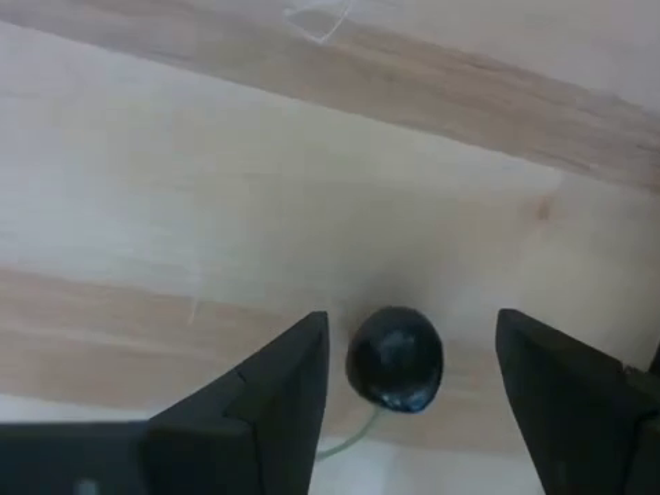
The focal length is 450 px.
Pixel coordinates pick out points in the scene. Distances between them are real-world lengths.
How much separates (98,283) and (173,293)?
0.018 meters

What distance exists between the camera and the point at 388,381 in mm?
104

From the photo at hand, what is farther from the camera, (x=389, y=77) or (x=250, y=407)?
(x=389, y=77)

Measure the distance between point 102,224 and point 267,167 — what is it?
0.135ft

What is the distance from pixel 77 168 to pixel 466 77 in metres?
0.092

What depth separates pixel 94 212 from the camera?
4.31 inches

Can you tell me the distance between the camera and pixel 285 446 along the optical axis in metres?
0.071

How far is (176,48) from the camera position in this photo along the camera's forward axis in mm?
100

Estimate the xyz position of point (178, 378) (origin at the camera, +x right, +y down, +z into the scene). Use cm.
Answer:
(-4.0, 3.5, 12.3)

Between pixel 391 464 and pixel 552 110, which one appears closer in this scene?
pixel 552 110

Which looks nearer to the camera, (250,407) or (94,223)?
(250,407)

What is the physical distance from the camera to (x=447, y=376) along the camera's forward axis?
0.414 ft

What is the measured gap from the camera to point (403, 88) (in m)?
0.104

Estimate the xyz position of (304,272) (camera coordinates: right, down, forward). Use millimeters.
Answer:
(-6, 7, 116)

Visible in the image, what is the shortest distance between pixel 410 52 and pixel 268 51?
0.032 m

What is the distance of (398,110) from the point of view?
105 mm

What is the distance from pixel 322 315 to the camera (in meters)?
0.105

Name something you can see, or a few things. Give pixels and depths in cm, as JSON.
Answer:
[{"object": "small dark round berry", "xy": [396, 360], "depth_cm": 10.3}]
